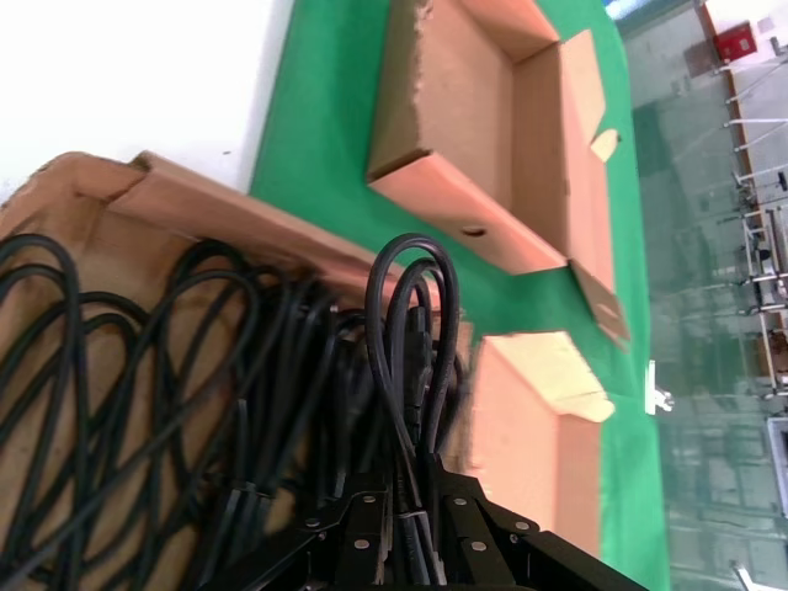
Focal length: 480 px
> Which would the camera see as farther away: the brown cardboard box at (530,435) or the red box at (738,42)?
the red box
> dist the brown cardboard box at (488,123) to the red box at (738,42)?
6651 millimeters
